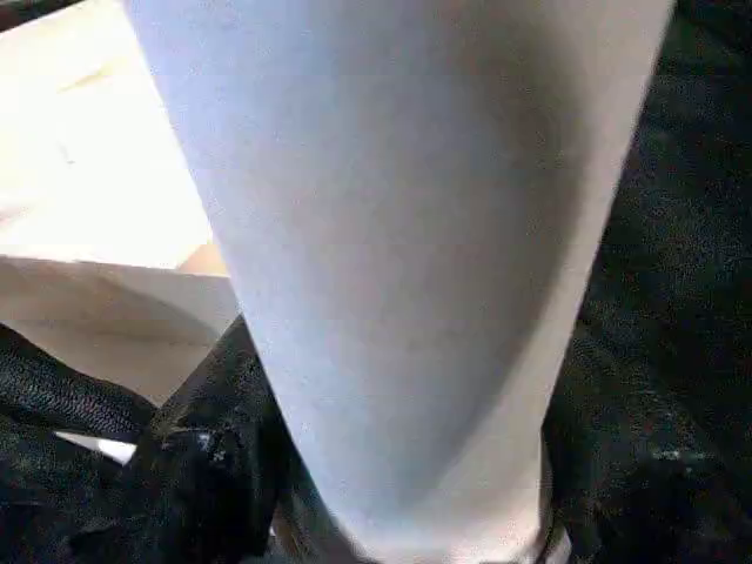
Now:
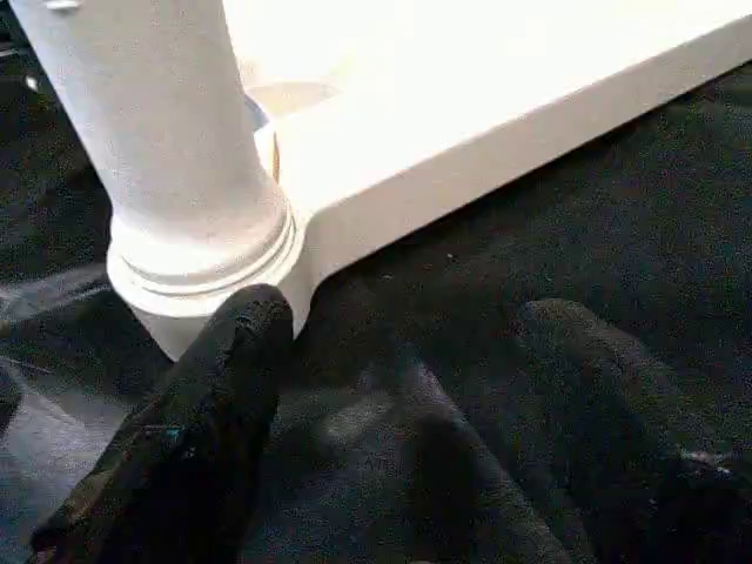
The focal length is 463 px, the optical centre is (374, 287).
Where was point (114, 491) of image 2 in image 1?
on the gripper
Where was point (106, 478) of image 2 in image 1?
on the gripper
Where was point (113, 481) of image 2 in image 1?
on the gripper
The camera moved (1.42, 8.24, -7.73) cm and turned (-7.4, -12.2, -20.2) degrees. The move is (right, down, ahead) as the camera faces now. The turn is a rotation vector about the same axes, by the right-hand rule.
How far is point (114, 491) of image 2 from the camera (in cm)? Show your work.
Match in image 1: it moves with the camera, so can't triangulate
Estimated depth: about 5.7 cm
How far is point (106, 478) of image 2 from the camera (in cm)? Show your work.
Match in image 1: it moves with the camera, so can't triangulate
Estimated depth: about 5.8 cm
